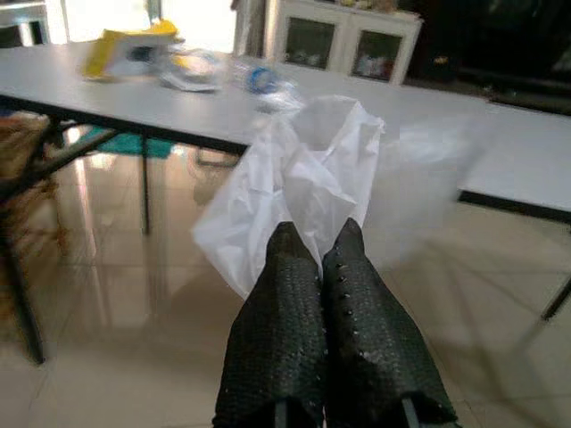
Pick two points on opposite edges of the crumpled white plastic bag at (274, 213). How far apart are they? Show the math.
Real size ~ 7.8 cm
Endpoints: (218, 270), (373, 116)
Apparent size = sqrt((373 - 218)**2 + (270 - 116)**2) = 218 px
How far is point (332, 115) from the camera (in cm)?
13.8
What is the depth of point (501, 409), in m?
0.898
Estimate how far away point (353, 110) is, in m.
0.132
